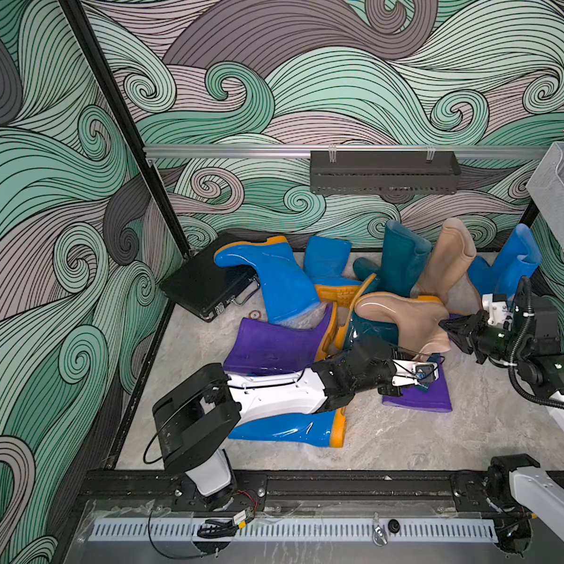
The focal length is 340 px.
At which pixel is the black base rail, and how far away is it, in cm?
(366, 489), 76.5 cm
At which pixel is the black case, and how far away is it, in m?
(207, 288), 1.081 m
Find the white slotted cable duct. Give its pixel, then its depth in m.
(99, 531), 0.707 m
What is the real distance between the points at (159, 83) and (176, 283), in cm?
55.7
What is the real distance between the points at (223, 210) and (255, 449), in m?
0.754
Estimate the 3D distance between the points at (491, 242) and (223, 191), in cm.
95.8
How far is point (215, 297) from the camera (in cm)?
103.2
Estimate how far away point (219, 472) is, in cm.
59.2
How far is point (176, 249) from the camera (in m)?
1.228
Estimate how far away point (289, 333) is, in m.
1.008
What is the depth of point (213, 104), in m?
0.874
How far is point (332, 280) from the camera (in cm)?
107.7
